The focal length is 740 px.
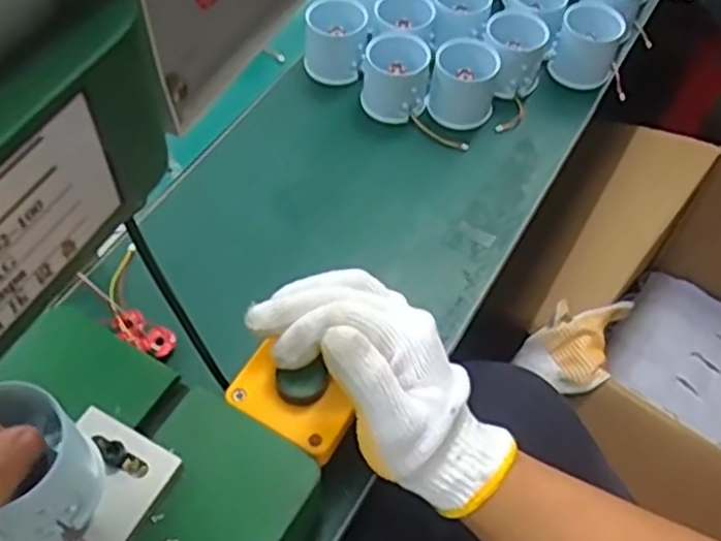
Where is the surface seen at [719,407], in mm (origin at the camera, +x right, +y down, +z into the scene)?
(544, 207, 1125)

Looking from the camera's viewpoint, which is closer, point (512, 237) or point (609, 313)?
point (512, 237)

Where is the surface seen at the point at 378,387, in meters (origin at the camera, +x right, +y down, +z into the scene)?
(0.009, 0.058, 0.365)

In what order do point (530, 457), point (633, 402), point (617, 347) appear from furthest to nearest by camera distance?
point (617, 347) → point (633, 402) → point (530, 457)

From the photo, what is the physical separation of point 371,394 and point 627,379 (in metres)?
0.89

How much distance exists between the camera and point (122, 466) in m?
0.37

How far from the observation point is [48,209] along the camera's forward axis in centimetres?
14.4

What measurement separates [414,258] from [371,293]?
12.8 cm

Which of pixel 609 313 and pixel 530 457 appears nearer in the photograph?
pixel 530 457

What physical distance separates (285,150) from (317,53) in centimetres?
9.9

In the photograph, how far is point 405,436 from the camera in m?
0.38

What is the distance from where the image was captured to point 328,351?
0.36 metres

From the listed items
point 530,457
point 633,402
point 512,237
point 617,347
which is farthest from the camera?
point 617,347

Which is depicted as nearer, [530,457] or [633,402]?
[530,457]

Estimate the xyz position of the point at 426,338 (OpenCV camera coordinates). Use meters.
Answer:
(0.036, 0.037, 0.403)

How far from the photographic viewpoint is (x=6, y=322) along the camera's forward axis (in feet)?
0.48

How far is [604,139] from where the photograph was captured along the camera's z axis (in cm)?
107.3

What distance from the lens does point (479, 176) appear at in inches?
23.16

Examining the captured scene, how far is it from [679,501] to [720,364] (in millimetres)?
460

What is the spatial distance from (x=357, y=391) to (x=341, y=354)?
0.069ft

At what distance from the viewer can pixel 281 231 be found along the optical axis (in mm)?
566

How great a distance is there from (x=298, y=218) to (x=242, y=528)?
10.21 inches

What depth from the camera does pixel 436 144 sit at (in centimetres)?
61.6
